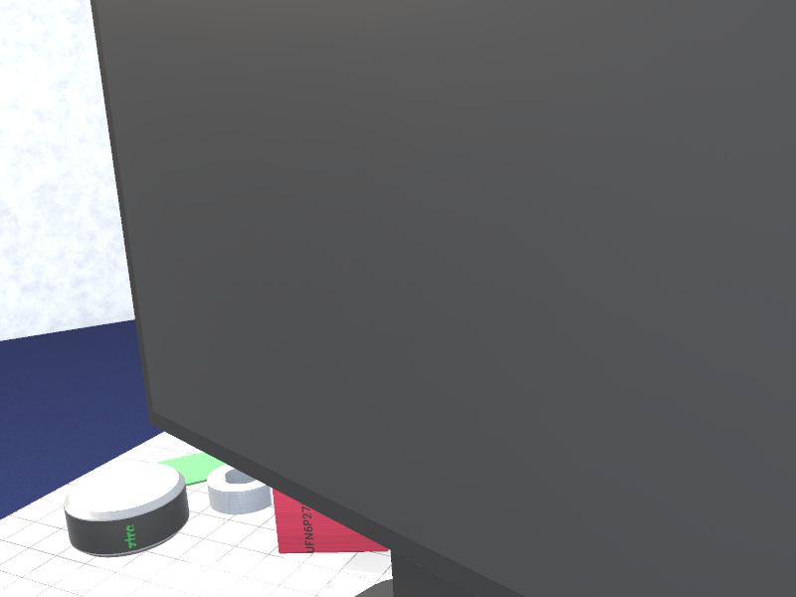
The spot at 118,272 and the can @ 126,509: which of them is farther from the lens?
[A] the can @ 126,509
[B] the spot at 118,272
B
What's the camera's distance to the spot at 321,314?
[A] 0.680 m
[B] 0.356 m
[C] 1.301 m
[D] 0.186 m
B
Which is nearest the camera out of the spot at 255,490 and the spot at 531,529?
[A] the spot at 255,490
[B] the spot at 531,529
B
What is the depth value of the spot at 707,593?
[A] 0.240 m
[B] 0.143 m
A
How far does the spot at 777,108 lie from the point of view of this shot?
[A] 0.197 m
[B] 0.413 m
A
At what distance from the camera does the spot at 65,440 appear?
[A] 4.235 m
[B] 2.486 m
B
